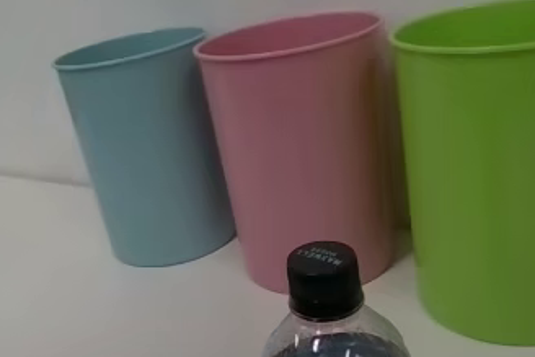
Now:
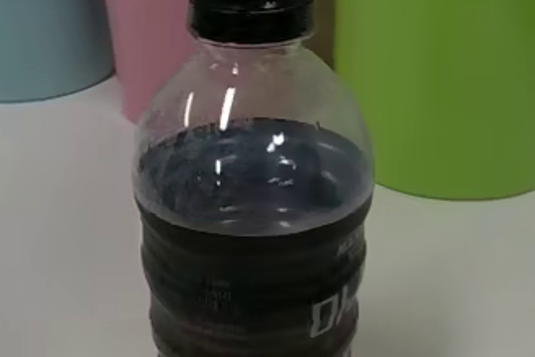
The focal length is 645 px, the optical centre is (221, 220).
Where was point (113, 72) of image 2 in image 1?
[235, 235]
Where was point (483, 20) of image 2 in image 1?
[519, 211]
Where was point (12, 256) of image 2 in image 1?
out of view
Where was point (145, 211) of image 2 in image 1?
out of view
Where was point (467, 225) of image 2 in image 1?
out of view
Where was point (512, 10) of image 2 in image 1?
out of view
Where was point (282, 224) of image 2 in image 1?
out of view
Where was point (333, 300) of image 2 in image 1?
out of view
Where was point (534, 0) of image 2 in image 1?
out of view
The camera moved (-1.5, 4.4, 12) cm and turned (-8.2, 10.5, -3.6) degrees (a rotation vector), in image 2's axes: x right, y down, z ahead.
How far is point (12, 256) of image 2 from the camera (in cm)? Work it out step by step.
In image 1: out of view, so can't triangulate
Depth by eye ≈ 35.6 cm
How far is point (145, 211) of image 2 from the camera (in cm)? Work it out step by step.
In image 1: out of view, so can't triangulate
Depth by eye ≈ 17.4 cm
